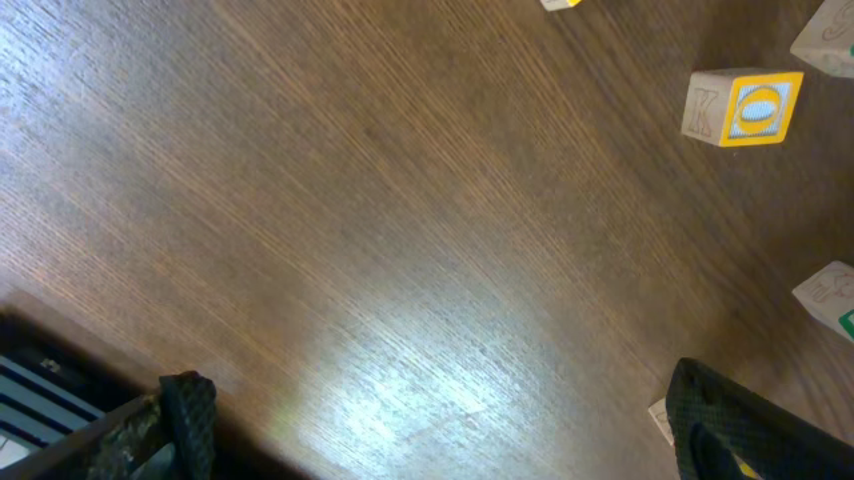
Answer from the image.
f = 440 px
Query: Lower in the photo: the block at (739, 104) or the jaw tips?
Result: The jaw tips
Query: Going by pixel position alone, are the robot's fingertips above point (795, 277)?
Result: No
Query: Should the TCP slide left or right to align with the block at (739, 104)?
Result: Right
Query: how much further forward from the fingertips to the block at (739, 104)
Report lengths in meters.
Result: 0.124 meters
